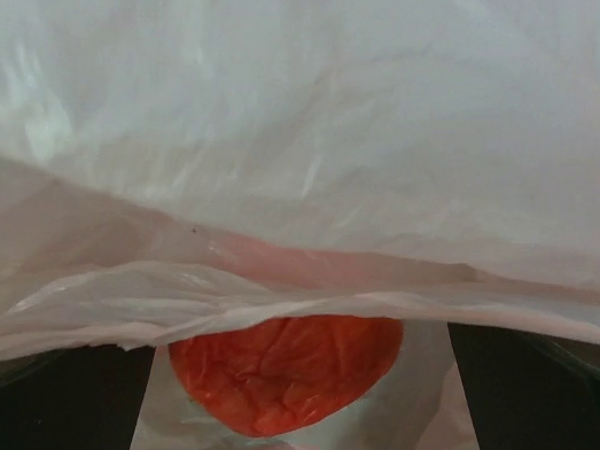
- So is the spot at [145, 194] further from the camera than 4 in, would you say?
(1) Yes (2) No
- 1
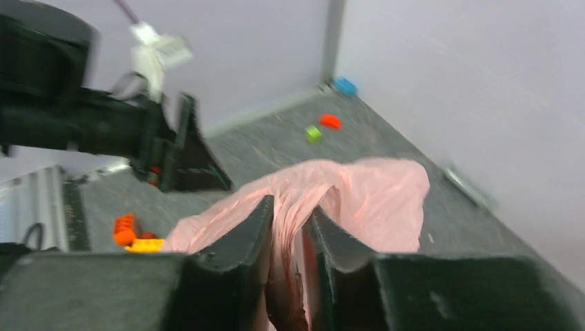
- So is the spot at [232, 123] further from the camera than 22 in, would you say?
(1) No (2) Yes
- 2
